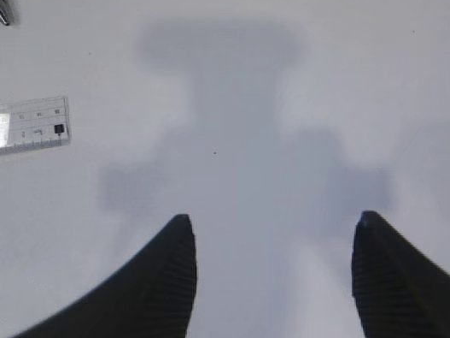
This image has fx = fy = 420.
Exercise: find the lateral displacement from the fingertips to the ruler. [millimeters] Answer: left: 138 mm
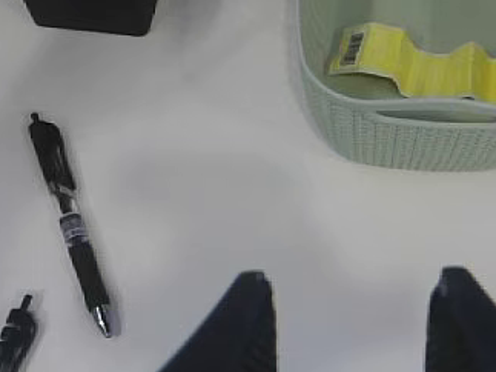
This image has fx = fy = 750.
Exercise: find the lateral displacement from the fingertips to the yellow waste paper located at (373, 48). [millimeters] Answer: right: 22 mm
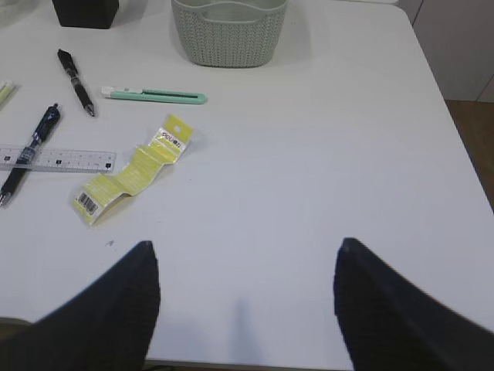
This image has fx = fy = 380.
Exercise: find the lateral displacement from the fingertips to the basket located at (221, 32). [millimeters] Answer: left: 21 mm
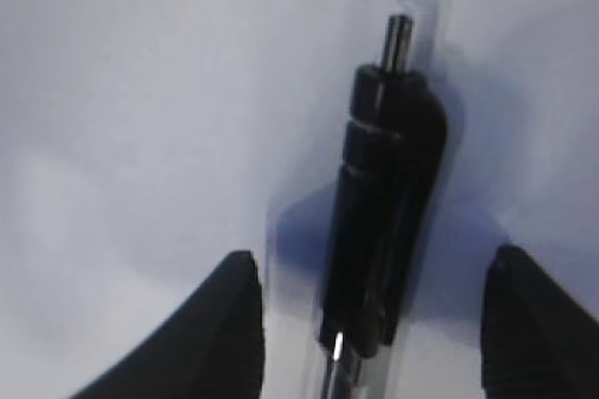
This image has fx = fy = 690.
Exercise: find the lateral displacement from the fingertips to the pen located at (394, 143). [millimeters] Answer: right: 4 mm
